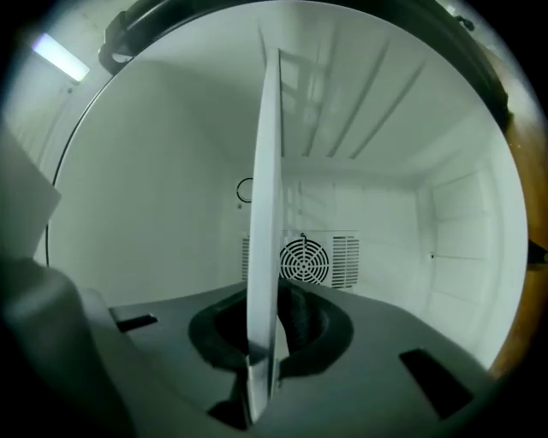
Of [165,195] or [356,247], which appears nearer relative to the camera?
[165,195]

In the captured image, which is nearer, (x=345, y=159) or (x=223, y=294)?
(x=223, y=294)

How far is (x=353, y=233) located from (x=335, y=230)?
3.4 centimetres

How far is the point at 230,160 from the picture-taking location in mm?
211

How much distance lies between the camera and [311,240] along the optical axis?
19.8 cm

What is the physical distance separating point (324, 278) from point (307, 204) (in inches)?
4.85

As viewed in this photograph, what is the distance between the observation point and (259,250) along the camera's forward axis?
2.44 inches

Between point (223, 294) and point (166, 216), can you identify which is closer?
point (223, 294)

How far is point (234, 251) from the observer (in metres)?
0.208

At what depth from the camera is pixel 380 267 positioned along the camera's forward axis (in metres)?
0.186

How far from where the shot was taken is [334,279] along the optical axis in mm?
188

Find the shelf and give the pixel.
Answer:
(265,214)

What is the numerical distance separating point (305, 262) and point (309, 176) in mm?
142

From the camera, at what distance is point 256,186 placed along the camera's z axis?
0.226ft

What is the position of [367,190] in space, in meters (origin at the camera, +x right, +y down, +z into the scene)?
(0.173, -0.049, 0.205)

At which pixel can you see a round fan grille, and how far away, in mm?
(304,260), 194 mm

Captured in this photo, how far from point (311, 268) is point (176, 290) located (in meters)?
0.196

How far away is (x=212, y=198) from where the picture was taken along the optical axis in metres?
0.195

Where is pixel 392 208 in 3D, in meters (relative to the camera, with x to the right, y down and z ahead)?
(0.230, -0.017, 0.198)
